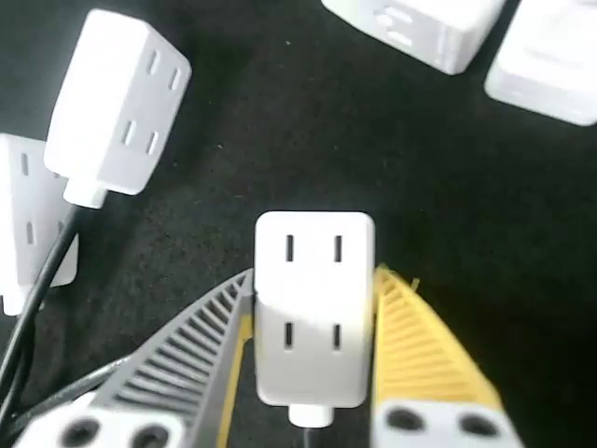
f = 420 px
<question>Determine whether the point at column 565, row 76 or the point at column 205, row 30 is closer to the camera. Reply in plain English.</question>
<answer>Weighing the point at column 565, row 76 against the point at column 205, row 30 for camera distance, the nearer is the point at column 565, row 76.</answer>
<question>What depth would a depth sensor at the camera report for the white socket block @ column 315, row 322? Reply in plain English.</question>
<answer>Measured from the camera, the white socket block @ column 315, row 322 is 10.5 cm away.</answer>
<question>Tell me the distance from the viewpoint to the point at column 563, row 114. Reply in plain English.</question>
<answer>The range from the camera to the point at column 563, row 114 is 11.0 cm.</answer>
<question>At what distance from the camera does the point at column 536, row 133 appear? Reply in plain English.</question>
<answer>The camera is separated from the point at column 536, row 133 by 11.4 cm.</answer>
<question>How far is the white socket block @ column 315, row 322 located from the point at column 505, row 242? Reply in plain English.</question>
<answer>The Euclidean distance from the white socket block @ column 315, row 322 to the point at column 505, row 242 measures 5.5 cm.</answer>
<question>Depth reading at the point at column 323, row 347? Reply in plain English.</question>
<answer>The camera's distance to the point at column 323, row 347 comes out to 10.5 cm.</answer>
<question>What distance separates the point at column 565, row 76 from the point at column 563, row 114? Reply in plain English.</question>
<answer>The point at column 563, row 114 lies at a distance from the point at column 565, row 76 of about 1.2 cm.</answer>
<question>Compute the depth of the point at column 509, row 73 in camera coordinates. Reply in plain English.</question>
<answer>The z-distance from the camera to the point at column 509, row 73 is 10.6 cm.</answer>
